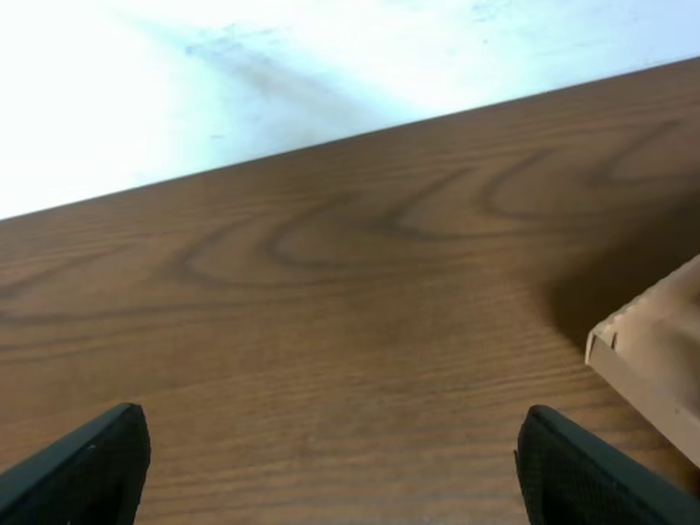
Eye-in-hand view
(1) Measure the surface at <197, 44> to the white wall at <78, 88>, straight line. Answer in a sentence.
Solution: The straight-line distance between the surface at <197, 44> and the white wall at <78, 88> is 10.0 centimetres.
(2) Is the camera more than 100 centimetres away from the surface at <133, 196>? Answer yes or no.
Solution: No.
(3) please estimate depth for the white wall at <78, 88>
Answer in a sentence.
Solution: Measured from the camera, the white wall at <78, 88> is 35.3 centimetres away.
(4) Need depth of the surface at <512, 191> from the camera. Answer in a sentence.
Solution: The range from the camera to the surface at <512, 191> is 44.1 centimetres.
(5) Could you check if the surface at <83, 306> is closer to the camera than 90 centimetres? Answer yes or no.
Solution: Yes.
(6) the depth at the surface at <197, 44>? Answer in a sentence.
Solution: The image puts the surface at <197, 44> at a depth of 34.5 centimetres.
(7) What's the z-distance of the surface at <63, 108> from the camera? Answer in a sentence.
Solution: In this image, the depth of the surface at <63, 108> is roughly 36.6 centimetres.
